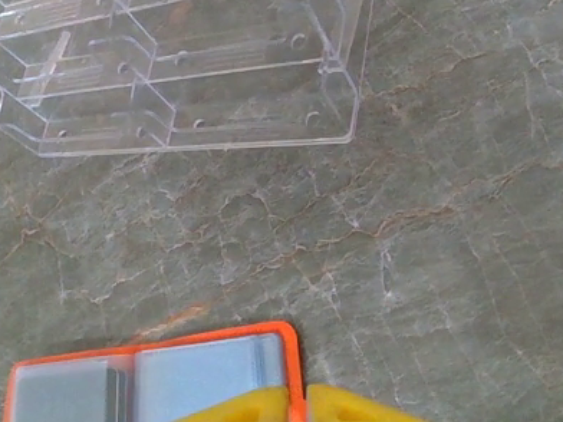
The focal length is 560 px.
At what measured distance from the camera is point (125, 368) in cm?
23.5

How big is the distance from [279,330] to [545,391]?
0.095 metres

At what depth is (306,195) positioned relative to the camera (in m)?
0.234

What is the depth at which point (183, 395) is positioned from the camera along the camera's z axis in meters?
0.220

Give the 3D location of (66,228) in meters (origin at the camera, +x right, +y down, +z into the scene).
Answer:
(-0.113, 0.009, 0.300)

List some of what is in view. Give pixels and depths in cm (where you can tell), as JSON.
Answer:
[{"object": "open holder", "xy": [62, 408], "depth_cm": 24.2}, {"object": "clear rack", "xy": [177, 49]}]

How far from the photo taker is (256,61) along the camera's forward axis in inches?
10.45

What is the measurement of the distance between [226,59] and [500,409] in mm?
191

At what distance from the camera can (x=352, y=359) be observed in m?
0.205

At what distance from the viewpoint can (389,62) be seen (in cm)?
23.3

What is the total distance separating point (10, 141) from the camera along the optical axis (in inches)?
13.72

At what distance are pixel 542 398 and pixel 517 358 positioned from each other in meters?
0.014

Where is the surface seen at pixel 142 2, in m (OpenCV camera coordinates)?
(-0.062, -0.093, 0.250)

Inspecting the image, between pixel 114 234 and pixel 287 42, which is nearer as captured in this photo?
pixel 287 42

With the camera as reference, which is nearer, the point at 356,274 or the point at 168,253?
the point at 356,274

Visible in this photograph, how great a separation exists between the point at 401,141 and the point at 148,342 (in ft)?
0.461

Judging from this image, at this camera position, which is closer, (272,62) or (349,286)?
(349,286)

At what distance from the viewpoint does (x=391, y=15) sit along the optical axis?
240mm
